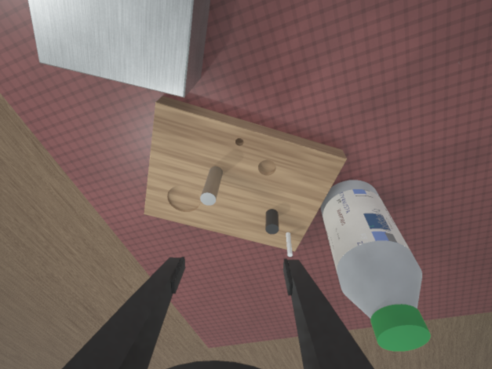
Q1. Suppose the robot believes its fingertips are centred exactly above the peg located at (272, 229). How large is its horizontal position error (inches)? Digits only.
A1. 2.0

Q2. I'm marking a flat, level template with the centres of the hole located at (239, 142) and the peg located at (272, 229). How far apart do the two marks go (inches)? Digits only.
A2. 3.2

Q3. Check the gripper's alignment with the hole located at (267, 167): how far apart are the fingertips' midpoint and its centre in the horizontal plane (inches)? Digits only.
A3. 0.8

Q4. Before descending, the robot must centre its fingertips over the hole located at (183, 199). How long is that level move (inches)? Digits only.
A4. 2.6

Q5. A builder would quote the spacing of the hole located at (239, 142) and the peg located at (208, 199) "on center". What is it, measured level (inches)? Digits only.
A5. 1.4

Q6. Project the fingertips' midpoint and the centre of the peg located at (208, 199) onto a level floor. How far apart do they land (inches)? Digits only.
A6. 1.0

